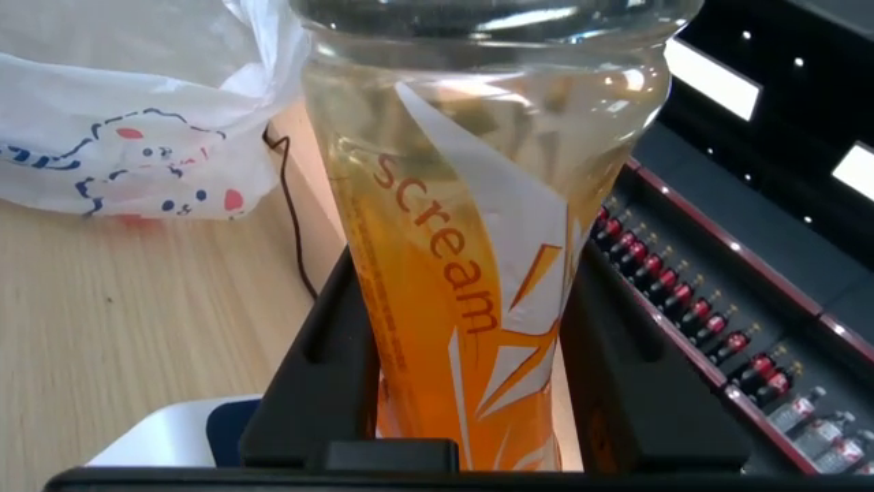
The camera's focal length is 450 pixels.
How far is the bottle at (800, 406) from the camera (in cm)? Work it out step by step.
Actual size ≈ 21.7 cm
Edge pixels: (775, 426), (823, 390)
Size in the image = √((823 - 775)² + (426 - 390)²) = 60 px
Depth = focal length · actual size / size in the image = 450 · 21.7 / 60 = 162.8 cm
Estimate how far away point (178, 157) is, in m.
0.258
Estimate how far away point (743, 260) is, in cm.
173.9
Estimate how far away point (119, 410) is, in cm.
19.2
